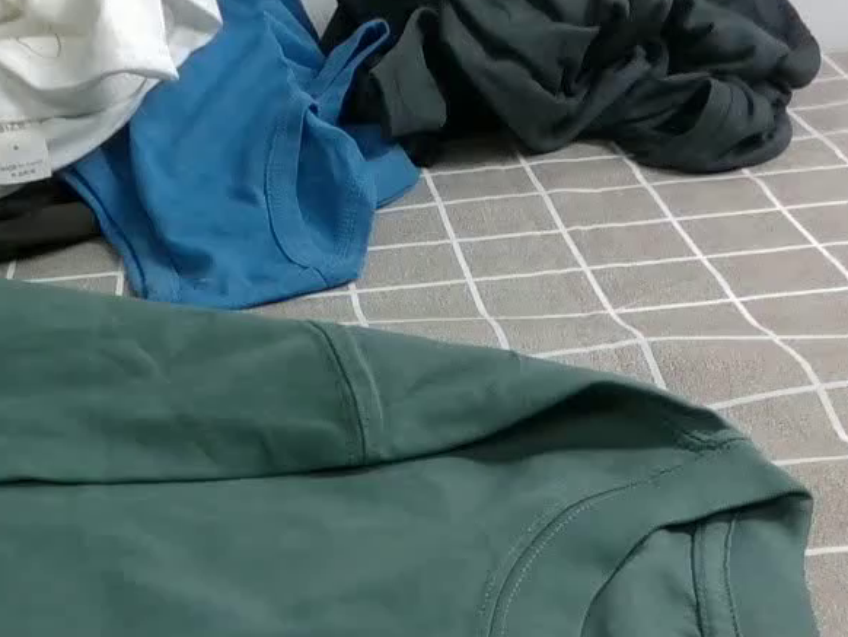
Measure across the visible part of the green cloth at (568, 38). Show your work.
Real size: about 25.6 cm
Opposite edges: (324, 38), (813, 38)
Apparent size = 813 - 324 = 489 px
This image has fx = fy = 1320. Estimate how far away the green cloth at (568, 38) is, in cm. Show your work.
Depth = focal length * real size / apparent size = 1320 * 25.6 / 489 = 69.1 cm
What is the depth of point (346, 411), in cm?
43.7
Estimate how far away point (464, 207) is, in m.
0.627
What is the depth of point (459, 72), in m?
0.647
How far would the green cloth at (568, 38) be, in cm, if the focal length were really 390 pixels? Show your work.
Depth = focal length * real size / apparent size = 390 * 25.6 / 489 = 20.4 cm
